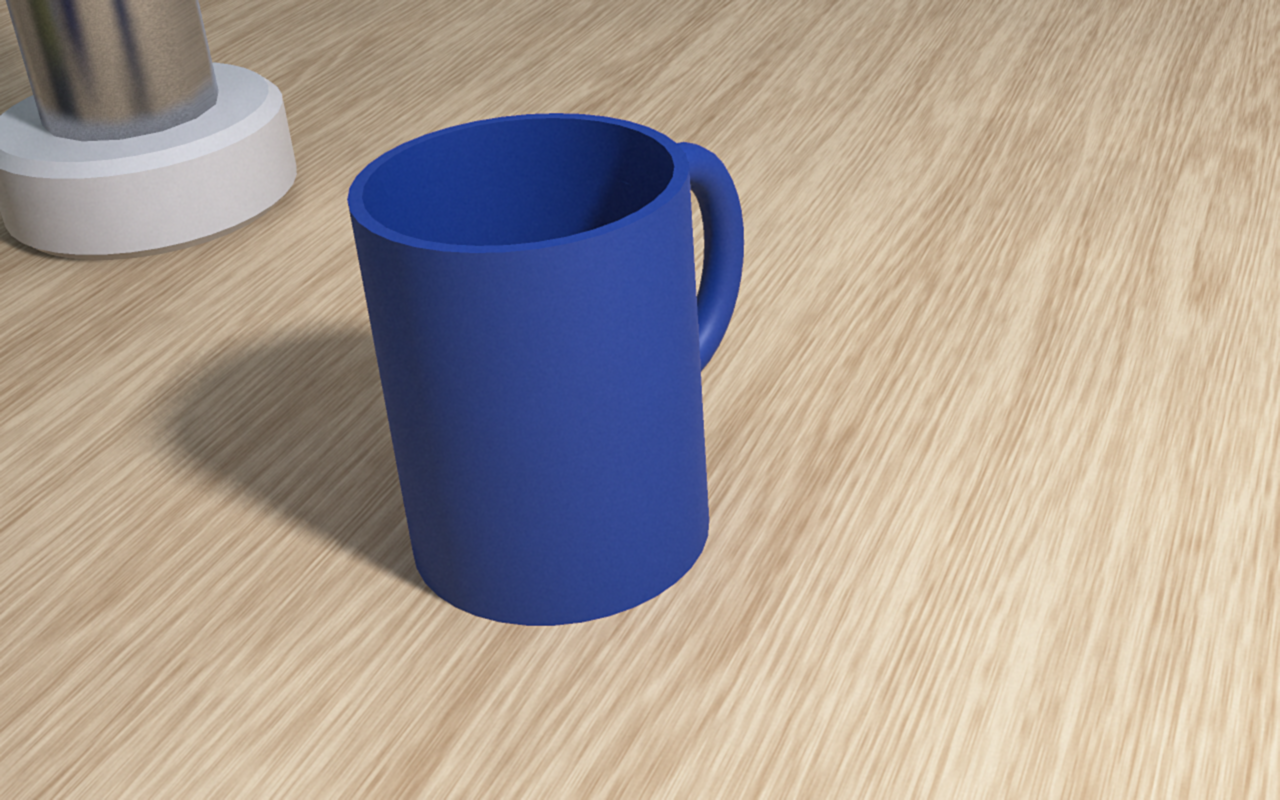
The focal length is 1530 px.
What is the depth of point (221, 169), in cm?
50.2
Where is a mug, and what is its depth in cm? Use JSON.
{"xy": [548, 355], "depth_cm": 29.6}
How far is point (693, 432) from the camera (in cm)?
33.1
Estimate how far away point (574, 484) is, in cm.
31.2
